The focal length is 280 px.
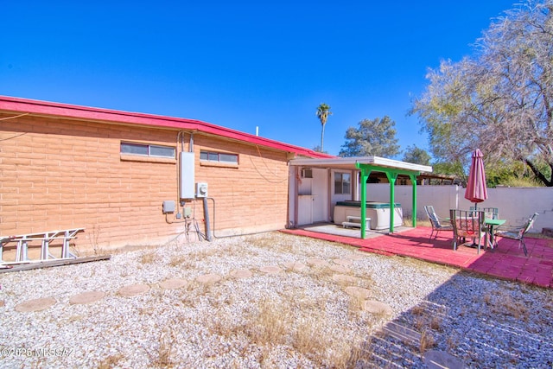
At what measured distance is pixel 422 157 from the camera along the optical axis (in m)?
34.2

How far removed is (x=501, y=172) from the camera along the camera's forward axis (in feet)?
56.2

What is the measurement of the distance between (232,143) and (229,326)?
6.14 m

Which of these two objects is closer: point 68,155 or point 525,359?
point 525,359

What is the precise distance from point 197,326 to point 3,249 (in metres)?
4.56

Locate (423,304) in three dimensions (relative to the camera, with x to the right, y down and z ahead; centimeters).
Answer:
(207, 169, 388)

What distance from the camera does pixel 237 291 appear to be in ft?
13.9

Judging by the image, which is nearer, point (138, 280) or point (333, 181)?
point (138, 280)

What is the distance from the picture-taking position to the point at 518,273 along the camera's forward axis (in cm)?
518

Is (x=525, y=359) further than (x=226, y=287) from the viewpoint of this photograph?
No

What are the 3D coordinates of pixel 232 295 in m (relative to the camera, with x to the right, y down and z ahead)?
(-0.66, 1.64, 4.10)

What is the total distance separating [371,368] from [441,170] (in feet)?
66.5

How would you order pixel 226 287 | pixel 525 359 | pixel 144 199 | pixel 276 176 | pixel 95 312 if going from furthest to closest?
pixel 276 176 > pixel 144 199 > pixel 226 287 > pixel 95 312 > pixel 525 359

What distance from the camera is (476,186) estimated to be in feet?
22.9

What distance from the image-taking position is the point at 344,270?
5449 mm

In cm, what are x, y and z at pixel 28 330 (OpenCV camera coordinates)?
(-268, 158, 297)

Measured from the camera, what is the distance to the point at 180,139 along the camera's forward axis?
7258 mm

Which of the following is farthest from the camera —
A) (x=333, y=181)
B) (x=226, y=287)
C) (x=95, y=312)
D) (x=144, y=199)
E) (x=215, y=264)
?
(x=333, y=181)

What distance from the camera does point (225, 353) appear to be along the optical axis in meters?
2.67

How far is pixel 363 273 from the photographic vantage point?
5234 mm

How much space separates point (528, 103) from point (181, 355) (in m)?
14.1

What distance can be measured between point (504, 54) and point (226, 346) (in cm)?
1413

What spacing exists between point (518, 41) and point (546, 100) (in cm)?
251
